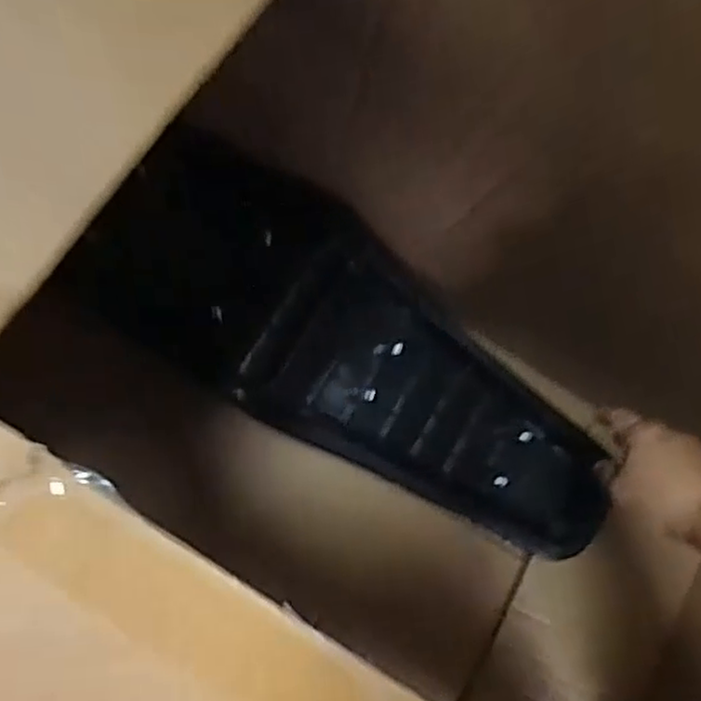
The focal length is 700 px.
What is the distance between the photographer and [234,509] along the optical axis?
735 mm

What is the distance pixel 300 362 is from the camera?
63.8cm

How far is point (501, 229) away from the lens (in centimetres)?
47.9

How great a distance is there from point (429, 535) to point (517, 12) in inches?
23.70

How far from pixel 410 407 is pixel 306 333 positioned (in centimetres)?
13.0

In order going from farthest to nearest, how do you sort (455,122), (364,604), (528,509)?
(364,604) > (528,509) > (455,122)

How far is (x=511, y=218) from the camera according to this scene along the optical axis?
0.462m

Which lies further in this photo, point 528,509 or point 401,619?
point 401,619

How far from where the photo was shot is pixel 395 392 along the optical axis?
0.675 m

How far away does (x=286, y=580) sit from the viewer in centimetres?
74.8

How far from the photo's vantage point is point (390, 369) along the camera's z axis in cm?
67.1

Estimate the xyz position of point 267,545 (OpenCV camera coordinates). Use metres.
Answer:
(-0.089, 0.209, 0.747)

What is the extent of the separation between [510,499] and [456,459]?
7.0 cm

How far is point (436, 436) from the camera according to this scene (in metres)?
0.689

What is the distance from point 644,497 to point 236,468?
435 millimetres

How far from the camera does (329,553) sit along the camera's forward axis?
76.8 cm

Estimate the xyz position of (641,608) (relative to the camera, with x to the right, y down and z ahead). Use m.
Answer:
(0.318, 0.282, 0.761)

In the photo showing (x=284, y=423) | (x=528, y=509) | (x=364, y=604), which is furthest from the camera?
(x=364, y=604)

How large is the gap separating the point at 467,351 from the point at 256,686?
1.688ft

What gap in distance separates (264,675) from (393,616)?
608 millimetres

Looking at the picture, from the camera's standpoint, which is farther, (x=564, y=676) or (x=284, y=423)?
(x=564, y=676)

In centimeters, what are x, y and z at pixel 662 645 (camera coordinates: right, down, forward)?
(33.5, 31.7, 74.8)

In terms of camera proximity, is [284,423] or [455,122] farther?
[284,423]
